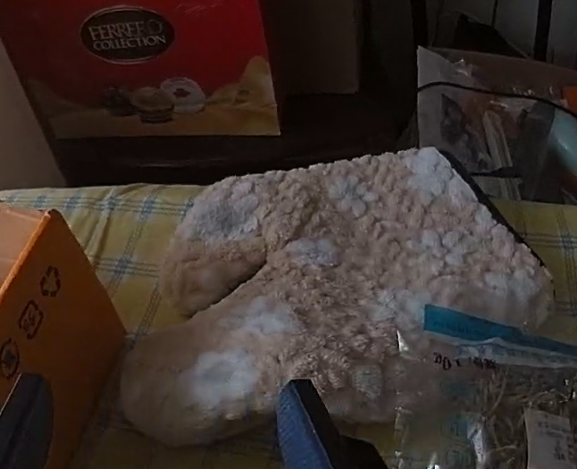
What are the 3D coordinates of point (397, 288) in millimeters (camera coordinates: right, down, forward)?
(50, 24, 248)

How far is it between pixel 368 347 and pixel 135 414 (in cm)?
10.0

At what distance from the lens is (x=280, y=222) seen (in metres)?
0.277

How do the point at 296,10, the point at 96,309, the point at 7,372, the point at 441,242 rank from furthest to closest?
the point at 296,10 > the point at 441,242 > the point at 96,309 > the point at 7,372

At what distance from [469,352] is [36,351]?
0.175 metres

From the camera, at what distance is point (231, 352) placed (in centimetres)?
20.7

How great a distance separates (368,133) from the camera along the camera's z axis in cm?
67.2

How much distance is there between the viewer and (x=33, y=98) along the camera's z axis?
2.154ft

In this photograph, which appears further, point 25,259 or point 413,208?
point 413,208

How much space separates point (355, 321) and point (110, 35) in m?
0.498

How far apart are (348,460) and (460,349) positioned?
5.60 inches

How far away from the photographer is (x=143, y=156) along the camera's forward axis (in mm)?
688

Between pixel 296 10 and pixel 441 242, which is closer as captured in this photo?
pixel 441 242

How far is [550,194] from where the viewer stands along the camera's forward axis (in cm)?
53.5

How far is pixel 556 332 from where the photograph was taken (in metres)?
0.264

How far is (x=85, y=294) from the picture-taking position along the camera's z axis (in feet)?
0.770

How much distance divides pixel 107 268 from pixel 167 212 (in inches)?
2.10

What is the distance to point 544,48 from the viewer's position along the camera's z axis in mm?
849

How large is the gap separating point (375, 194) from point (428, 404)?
132 mm

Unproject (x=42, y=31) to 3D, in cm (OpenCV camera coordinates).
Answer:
(-28.3, -24.7, 57.5)

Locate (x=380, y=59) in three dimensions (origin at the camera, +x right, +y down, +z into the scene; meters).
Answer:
(0.143, -0.255, 0.780)

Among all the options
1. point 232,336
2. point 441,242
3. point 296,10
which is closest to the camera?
point 232,336

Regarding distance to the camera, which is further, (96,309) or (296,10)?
(296,10)
